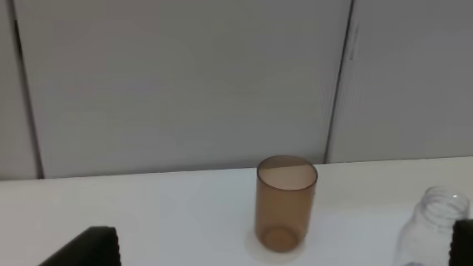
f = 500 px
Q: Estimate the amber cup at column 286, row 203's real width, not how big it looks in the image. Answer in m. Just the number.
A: 0.061
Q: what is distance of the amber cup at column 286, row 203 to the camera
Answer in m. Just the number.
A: 0.535
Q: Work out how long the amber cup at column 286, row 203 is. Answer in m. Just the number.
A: 0.110
